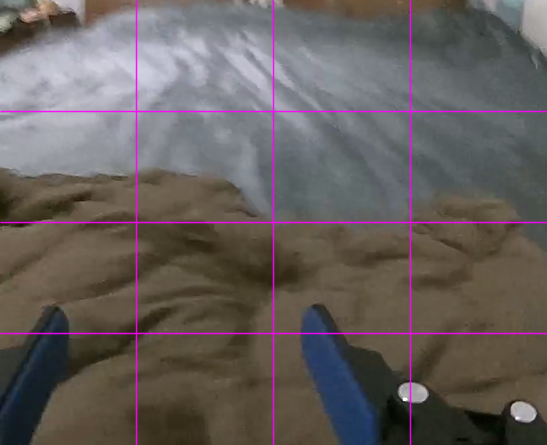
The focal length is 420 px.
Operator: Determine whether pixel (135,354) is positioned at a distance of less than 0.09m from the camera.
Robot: no
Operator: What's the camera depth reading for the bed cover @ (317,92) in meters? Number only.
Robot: 0.740
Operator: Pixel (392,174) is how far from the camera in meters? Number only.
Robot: 0.470
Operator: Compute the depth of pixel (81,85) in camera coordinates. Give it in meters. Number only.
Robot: 0.788
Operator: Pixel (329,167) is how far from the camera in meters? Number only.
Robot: 0.484
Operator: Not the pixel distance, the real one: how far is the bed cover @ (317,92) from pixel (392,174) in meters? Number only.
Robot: 0.331
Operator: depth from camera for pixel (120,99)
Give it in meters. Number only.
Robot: 0.700
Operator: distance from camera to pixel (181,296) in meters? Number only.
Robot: 0.184
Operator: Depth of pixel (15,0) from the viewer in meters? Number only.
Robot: 1.569
